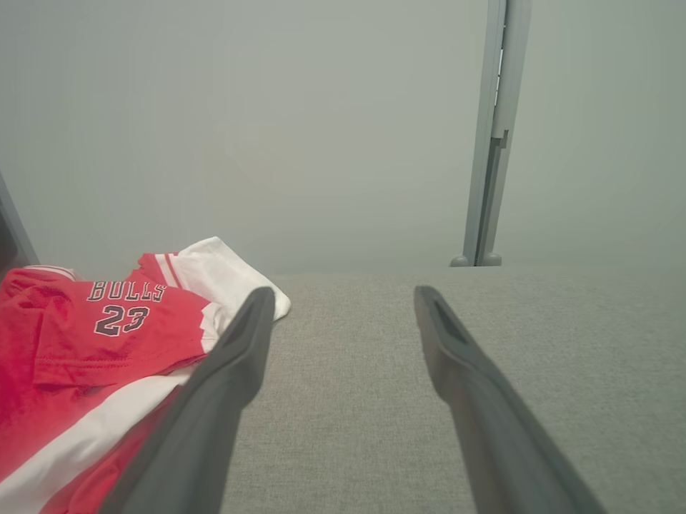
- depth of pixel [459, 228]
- Roughly 75.0 centimeters.
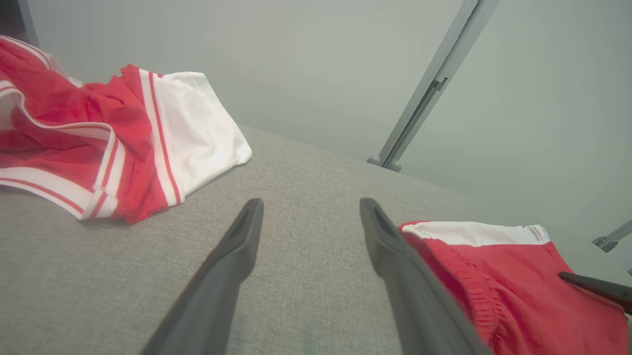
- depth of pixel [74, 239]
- Roughly 17.0 centimeters.
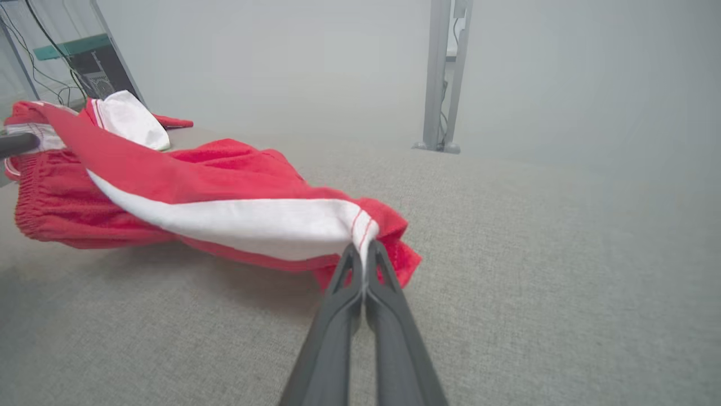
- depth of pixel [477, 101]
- Roughly 59.7 centimeters.
